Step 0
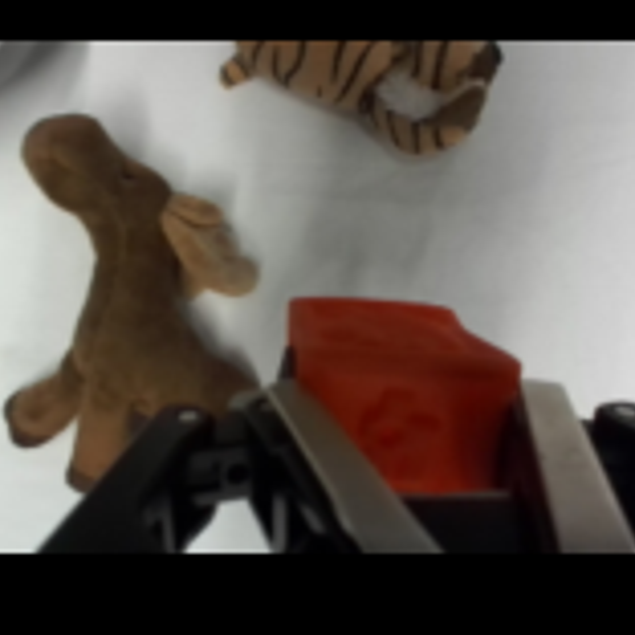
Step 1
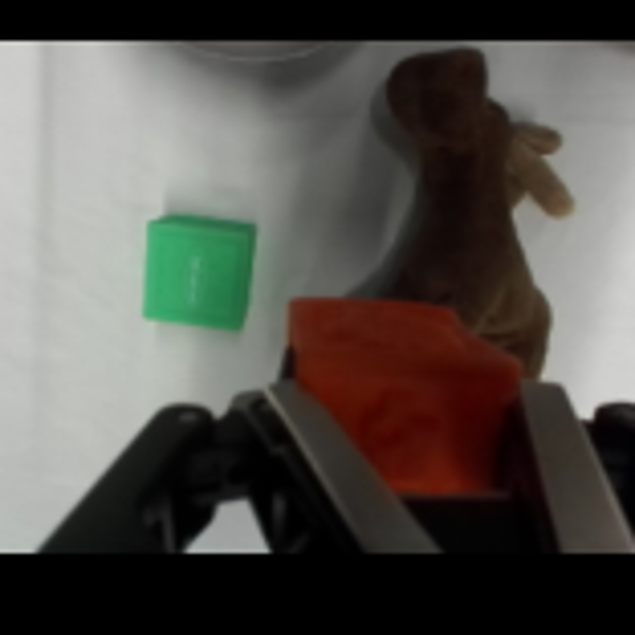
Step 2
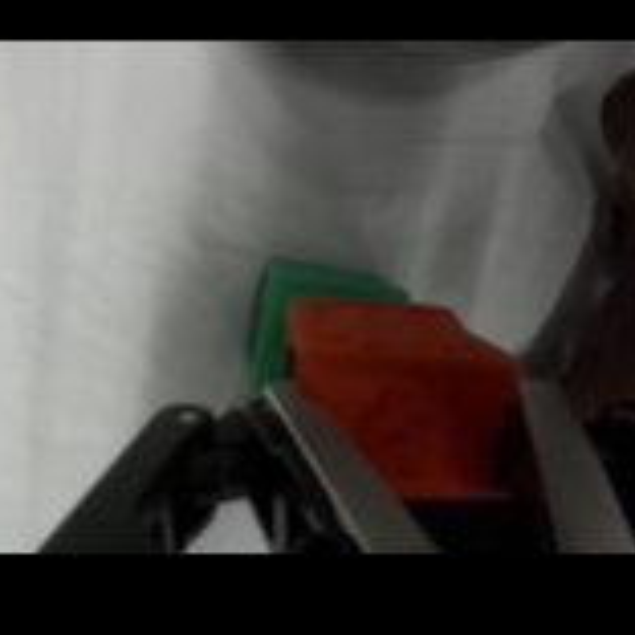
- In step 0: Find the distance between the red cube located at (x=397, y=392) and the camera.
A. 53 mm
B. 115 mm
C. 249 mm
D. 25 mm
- B
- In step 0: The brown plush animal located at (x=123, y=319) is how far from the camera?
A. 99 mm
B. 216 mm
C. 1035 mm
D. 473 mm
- B
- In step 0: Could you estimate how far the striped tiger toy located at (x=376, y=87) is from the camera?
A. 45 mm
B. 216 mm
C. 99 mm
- B
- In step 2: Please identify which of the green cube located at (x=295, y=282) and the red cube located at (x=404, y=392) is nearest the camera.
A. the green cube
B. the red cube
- B
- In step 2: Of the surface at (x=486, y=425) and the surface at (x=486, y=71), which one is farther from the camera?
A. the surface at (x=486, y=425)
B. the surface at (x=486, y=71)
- B
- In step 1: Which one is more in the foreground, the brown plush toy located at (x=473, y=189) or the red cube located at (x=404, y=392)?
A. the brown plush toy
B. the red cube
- B
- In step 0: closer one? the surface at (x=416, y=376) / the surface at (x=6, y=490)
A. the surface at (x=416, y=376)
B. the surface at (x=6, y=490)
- A
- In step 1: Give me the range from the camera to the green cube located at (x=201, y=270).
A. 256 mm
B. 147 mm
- A
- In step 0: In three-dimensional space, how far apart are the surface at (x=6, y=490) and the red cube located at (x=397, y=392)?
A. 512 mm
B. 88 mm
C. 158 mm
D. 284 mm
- D
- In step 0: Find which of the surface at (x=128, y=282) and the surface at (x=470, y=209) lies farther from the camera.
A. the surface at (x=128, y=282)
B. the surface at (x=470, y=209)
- B
